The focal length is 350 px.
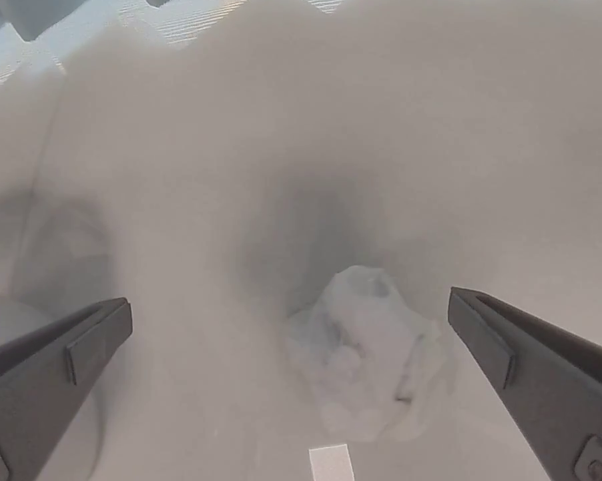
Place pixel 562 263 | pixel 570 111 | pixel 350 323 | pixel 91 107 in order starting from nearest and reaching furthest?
1. pixel 350 323
2. pixel 562 263
3. pixel 570 111
4. pixel 91 107

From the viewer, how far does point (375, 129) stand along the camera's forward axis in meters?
0.306

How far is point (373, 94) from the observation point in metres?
0.317

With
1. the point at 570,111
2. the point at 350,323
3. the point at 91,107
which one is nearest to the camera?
the point at 350,323

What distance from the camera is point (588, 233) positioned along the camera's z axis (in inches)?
10.13

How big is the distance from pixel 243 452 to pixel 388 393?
124 mm

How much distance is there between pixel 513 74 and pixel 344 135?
20.7 centimetres

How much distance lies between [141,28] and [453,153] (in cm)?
42.6

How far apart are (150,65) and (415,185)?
33.3 centimetres

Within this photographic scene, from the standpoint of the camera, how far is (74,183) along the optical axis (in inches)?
12.43

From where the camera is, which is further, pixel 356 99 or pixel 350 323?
pixel 356 99

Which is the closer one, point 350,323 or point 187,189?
point 350,323

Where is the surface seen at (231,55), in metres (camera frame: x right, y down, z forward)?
(-0.080, -0.207, 0.350)

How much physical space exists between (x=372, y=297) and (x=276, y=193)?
5.73 inches

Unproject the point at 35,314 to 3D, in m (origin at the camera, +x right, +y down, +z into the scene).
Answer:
(-0.234, 0.081, 0.271)

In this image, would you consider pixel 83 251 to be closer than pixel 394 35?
Yes

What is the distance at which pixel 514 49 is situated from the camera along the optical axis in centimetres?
31.9

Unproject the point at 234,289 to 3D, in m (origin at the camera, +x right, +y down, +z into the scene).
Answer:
(-0.051, 0.039, 0.274)

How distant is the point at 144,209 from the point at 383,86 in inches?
10.31

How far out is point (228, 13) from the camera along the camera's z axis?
0.375 m

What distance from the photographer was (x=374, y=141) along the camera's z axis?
30.2 centimetres

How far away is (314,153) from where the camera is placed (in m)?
0.303

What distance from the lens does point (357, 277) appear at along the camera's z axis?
0.198 metres
